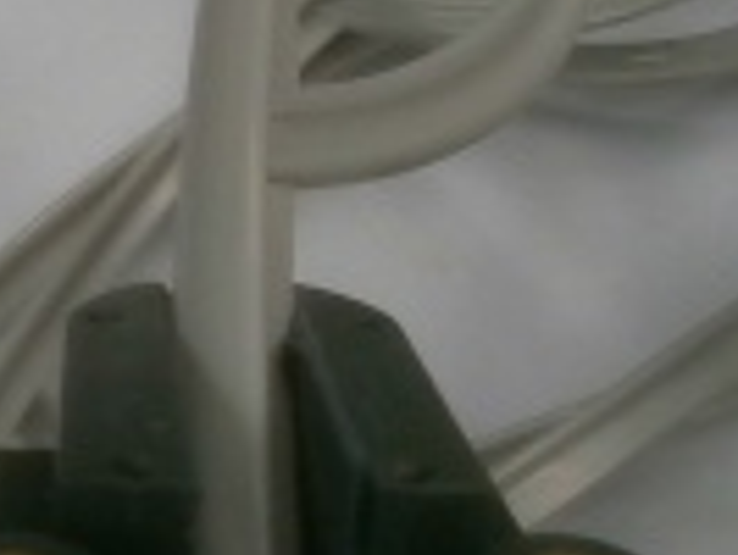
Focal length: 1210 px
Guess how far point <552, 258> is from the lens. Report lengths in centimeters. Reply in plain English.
The camera is separated from point <552, 258> by 22.8 centimeters.
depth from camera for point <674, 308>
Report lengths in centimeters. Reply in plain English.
The range from the camera to point <674, 308> is 22.6 centimeters.
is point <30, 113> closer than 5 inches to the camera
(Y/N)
N
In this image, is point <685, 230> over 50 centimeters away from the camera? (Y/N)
N
